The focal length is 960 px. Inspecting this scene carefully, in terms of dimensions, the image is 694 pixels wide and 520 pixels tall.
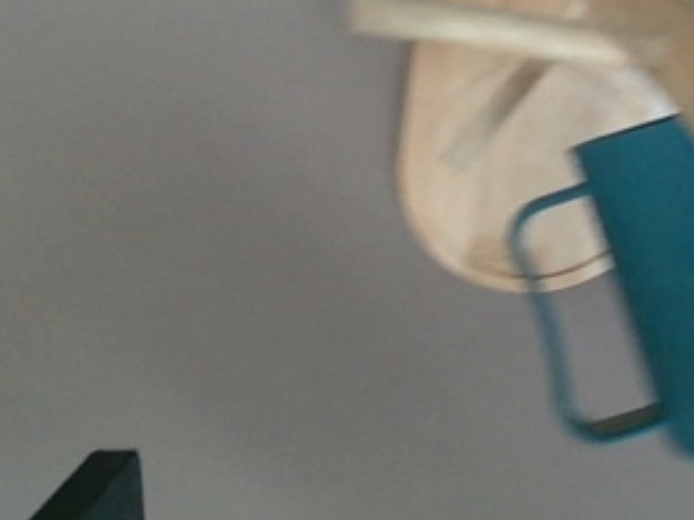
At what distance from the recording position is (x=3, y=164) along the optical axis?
51.1 centimetres

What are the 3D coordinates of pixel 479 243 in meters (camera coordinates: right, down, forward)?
(0.071, -0.009, 0.505)

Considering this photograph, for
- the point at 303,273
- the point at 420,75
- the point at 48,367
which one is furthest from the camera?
the point at 48,367

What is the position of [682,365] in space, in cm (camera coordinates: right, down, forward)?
(8.6, 2.7, 24.1)

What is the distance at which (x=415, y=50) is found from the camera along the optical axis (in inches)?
18.36

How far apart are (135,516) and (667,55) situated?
6.07 inches

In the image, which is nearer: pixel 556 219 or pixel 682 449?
pixel 682 449

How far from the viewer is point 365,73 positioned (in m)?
0.477

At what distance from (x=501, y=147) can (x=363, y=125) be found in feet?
0.235

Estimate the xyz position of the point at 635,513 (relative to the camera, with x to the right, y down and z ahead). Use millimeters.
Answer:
(176, 154, 585)

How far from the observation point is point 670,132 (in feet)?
0.728

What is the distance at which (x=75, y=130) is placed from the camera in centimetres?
50.0

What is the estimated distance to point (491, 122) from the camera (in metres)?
0.475

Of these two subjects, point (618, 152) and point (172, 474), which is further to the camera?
point (172, 474)

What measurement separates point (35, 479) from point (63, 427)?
0.040 meters

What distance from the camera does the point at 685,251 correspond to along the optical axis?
22.6 cm

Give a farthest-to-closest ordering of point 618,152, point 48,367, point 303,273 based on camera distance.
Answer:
point 48,367 → point 303,273 → point 618,152

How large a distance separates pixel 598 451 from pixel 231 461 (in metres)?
0.213

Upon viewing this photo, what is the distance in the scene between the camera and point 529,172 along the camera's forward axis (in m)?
0.485

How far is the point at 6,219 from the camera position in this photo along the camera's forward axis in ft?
1.719

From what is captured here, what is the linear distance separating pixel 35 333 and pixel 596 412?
31.4cm

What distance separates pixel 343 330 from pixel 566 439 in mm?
148

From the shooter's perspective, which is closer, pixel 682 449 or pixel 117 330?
pixel 682 449
